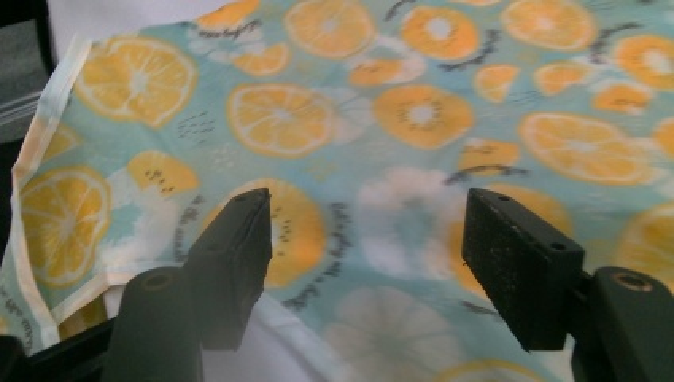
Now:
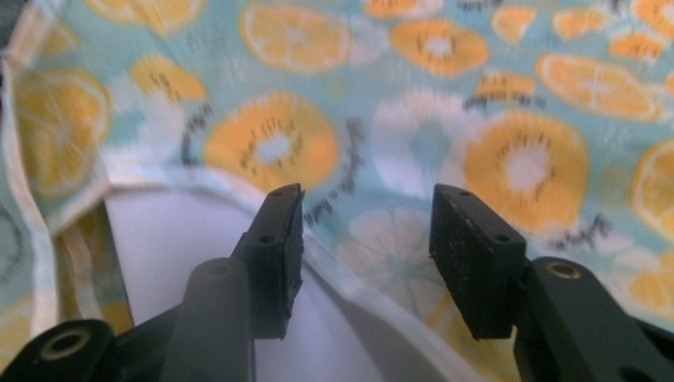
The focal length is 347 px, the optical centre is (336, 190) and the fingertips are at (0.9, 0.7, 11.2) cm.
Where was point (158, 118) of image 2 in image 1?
[152, 211]
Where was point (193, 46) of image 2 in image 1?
[185, 137]
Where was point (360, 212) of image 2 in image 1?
[347, 292]
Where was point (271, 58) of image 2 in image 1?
[257, 142]
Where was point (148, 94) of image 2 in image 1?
[144, 187]
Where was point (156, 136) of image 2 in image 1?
[151, 229]
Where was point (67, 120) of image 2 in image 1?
[72, 212]
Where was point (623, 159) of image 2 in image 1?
[607, 229]
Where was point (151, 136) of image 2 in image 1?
[146, 229]
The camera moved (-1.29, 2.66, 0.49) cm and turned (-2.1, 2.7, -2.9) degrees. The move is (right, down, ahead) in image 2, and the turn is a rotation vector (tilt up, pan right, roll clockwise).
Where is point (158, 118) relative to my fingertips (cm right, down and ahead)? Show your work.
In image 1: (152, 211)
Lens distortion: small
Without the rotation = (152, 211) rotated by (2.1, -2.7, 2.9) degrees = (130, 189)
Parallax in y = 189 - 118 = 71 px
Pixels from centre = 189 - 190 = -1 px
Depth = (focal length * move down - pixels from centre * move ahead) / parallax = (347 * 2.66 - (-1) * 0.49) / 71 = (923.02 - (-0.49)) / 71 = 923.51 / 71 = 13.0 cm
Right of the camera = (x - centre x) * depth / focal length = (158 - 336) * 13.0 / 347 = -6.7 cm
Down from the camera = (y - centre y) * depth / focal length = (118 - 190) * 13.0 / 347 = -2.7 cm
From the fingertips = (right, down, depth) - fingertips = (-6.7, -2.7, 13.0) - (0.9, 0.7, 11.2) = (-7.6, -3.4, 1.8) cm
Would the fingertips close on that exact spot? no
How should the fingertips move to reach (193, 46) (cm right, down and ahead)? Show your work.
In image 1: (185, 137)
Lens distortion: small
Without the rotation = (185, 137) rotated by (2.1, -2.7, 2.9) degrees = (167, 114)
Parallax in y = 114 - 46 = 68 px
Pixels from centre = 114 - 190 = -76 px
Depth = (focal length * move down - pixels from centre * move ahead) / parallax = (347 * 2.66 - (-76) * 0.49) / 68 = (923.02 - (-37.24)) / 68 = 960.26 / 68 = 14.1 cm
Right of the camera = (x - centre x) * depth / focal length = (193 - 336) * 14.1 / 347 = -5.8 cm
Down from the camera = (y - centre y) * depth / focal length = (46 - 190) * 14.1 / 347 = -5.9 cm
From the fingertips = (right, down, depth) - fingertips = (-5.8, -5.9, 14.1) - (0.9, 0.7, 11.2) = (-6.7, -6.6, 2.9) cm
Would the fingertips close on that exact spot? no
